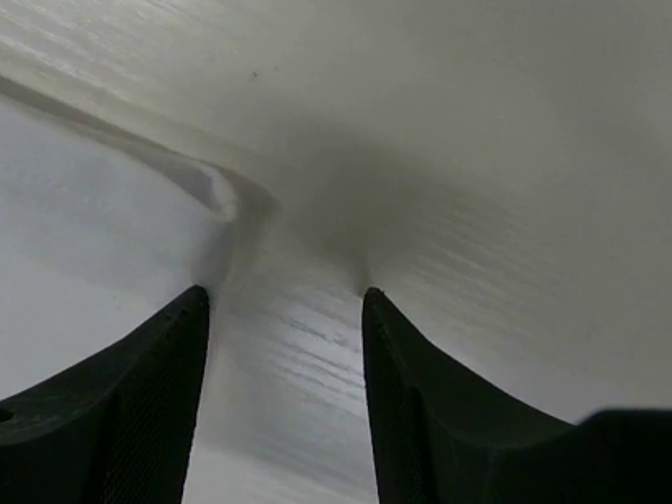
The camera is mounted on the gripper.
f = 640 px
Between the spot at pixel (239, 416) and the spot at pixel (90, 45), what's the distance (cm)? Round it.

10 centimetres

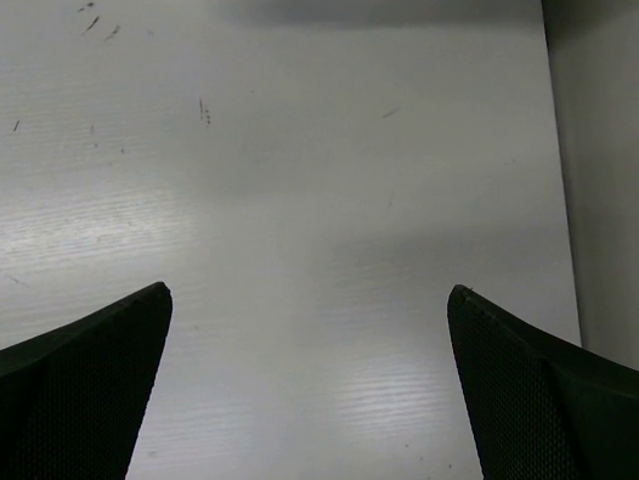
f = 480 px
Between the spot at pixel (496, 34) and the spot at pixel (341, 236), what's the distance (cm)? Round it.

17 centimetres

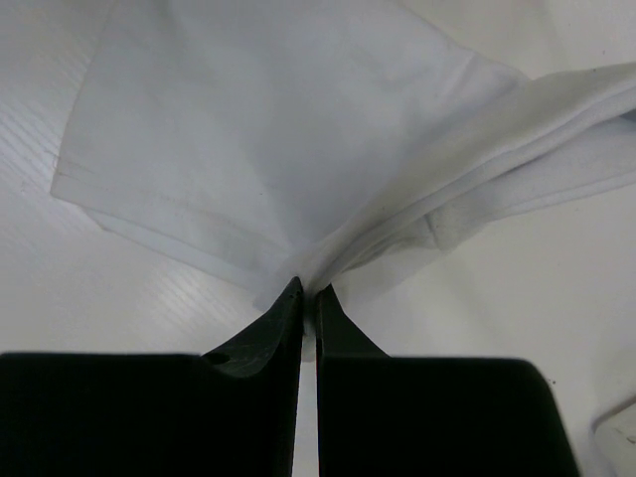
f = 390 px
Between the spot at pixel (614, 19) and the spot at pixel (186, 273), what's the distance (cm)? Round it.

30 centimetres

